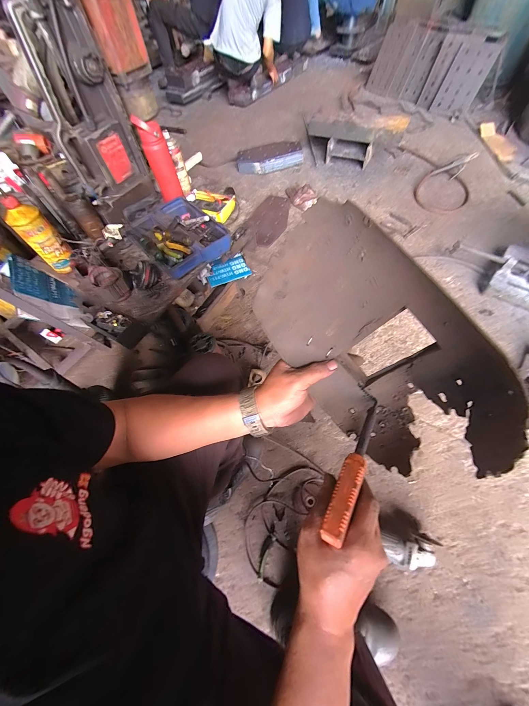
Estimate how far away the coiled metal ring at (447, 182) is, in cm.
140.8
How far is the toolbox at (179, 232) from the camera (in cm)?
81.3
